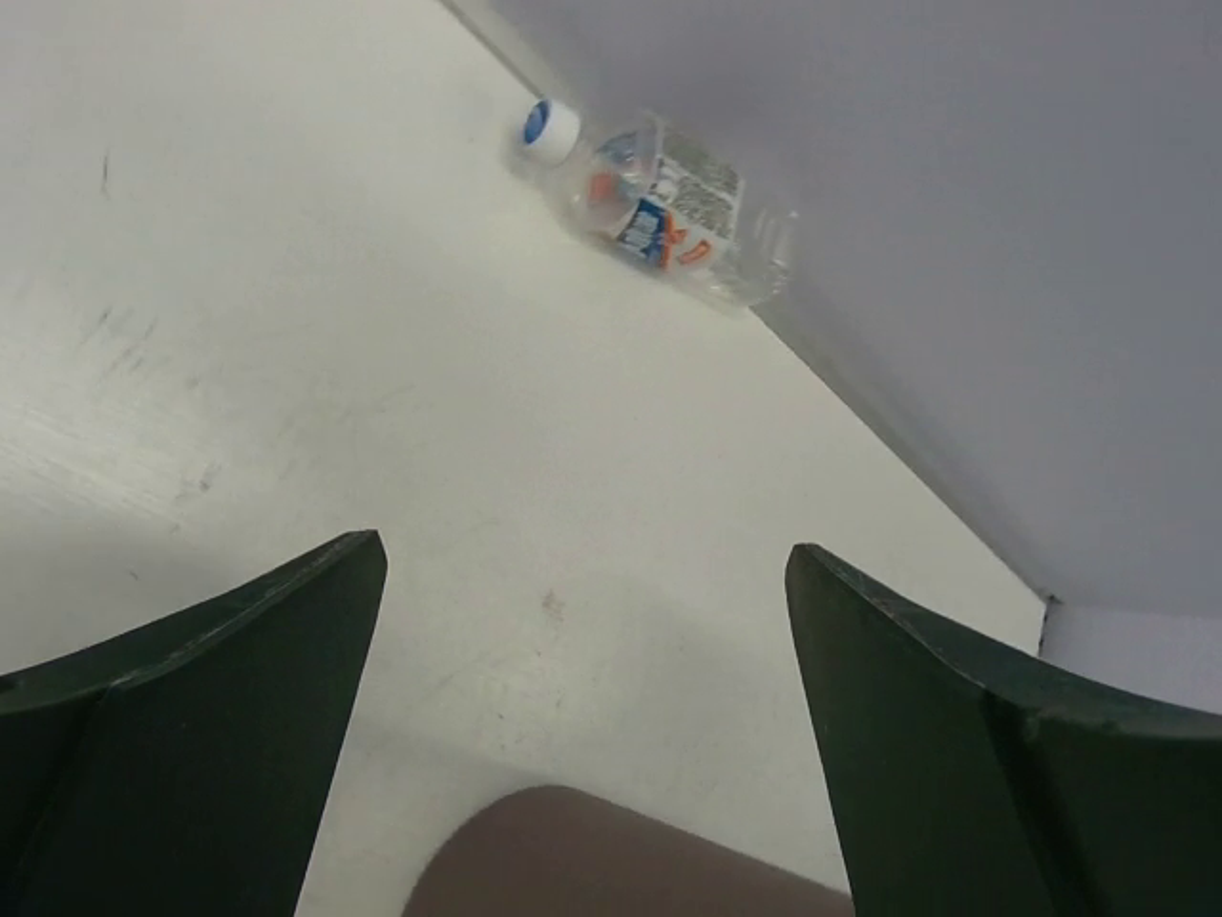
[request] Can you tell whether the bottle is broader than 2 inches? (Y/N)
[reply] Y.
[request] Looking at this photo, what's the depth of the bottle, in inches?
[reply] 16.1
